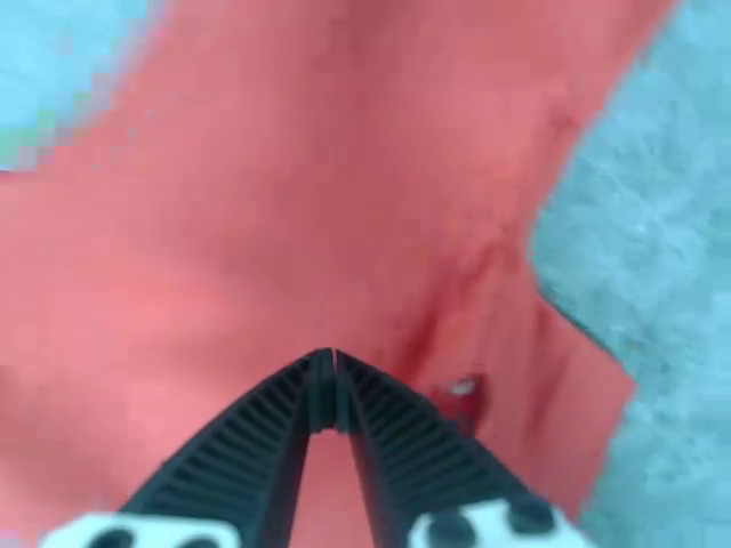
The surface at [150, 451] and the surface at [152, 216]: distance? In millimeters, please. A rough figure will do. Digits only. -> 74
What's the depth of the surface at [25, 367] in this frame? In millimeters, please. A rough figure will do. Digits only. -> 176
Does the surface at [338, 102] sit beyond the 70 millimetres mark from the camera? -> yes
